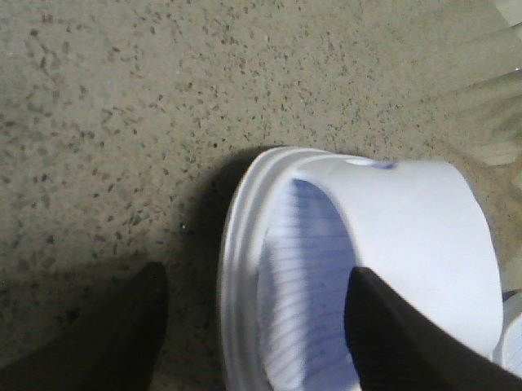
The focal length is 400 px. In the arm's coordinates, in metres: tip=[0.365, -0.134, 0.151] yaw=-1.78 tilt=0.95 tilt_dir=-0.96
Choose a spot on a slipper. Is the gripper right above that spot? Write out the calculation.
Slipper: at (314, 215)
Spot straight below the gripper: (250, 293)
Error right in the image ~ 0.032 m
Error up in the image ~ 0.028 m
Image right, in the arm's axes = (cos(yaw), sin(yaw)) = (cos(-1.78), sin(-1.78)) = (-0.208, -0.978)
Image up, in the arm's axes = (-sin(yaw), cos(yaw)) = (0.978, -0.208)
Move = error right * image right + error up * image up = 0.032 * (-0.208, -0.978) + 0.028 * (0.978, -0.208) = (0.021, -0.037) m
Target = tip + move = (0.365, -0.134) + (0.021, -0.037) = (0.386, -0.171) m
Length of the move = sqrt(0.021**2 + (-0.037)**2) = 0.043 m
Lined up (within 0.02 m)? 0.043 >= 0.02, so no
